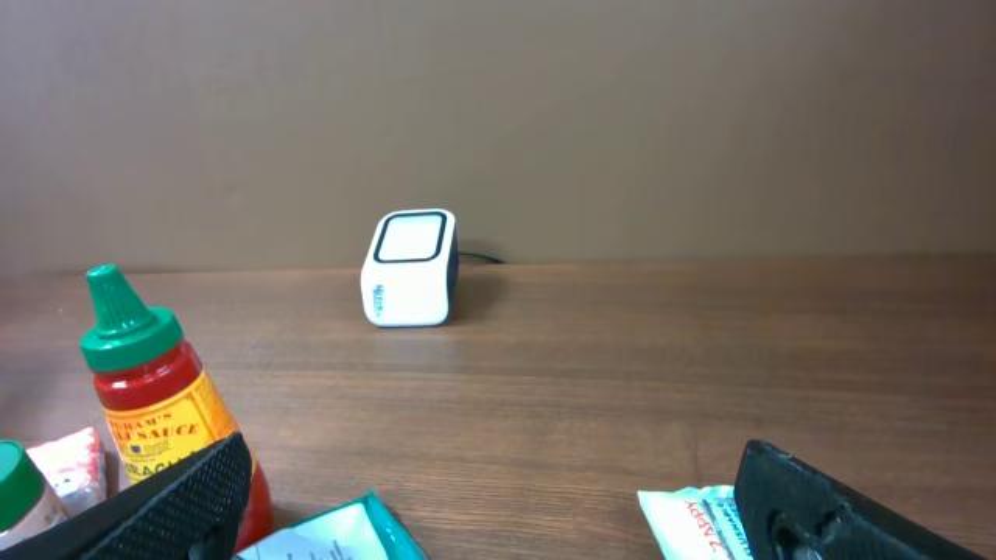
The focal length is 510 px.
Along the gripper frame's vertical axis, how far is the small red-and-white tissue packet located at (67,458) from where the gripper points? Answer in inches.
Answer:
7.4 in down
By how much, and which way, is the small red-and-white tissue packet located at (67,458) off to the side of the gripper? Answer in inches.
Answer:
11.7 in to the left
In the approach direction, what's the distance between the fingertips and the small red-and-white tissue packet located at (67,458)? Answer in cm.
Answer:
19.2 cm
